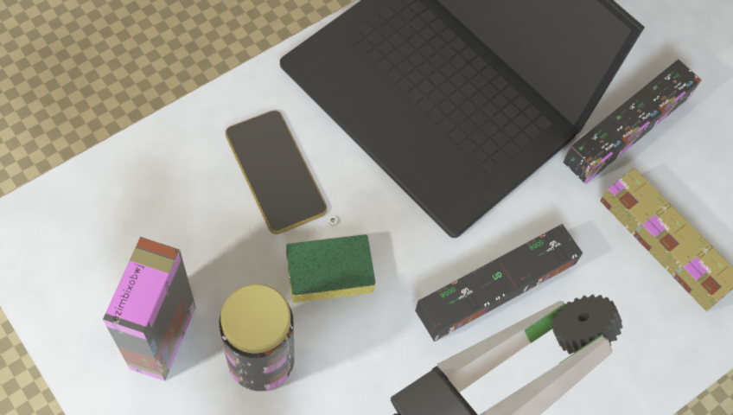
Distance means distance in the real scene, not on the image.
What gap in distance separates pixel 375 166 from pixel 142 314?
1.277 ft

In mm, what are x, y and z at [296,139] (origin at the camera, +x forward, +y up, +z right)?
(1294, 84, -86)

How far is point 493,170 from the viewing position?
127.6 cm

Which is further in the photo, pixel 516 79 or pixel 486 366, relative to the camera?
pixel 516 79

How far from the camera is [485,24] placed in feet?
4.342

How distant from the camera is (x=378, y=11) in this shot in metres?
1.366

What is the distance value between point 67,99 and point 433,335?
1.087 metres

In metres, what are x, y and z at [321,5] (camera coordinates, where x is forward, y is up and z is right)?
(2.110, 0.407, -0.090)

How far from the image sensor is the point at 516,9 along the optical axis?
4.158 feet

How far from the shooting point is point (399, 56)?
1.338 meters

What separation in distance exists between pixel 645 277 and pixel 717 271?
83mm

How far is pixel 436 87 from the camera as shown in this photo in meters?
1.322

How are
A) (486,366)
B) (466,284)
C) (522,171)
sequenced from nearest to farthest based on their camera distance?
1. (486,366)
2. (466,284)
3. (522,171)

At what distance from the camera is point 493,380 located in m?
1.179

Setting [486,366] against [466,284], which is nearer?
[486,366]

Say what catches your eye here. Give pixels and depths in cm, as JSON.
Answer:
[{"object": "jar", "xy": [258, 336], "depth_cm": 102.7}, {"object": "phone", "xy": [276, 172], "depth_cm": 126.4}]

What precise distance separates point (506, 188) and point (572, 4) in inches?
9.08

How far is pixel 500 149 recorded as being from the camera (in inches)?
50.81
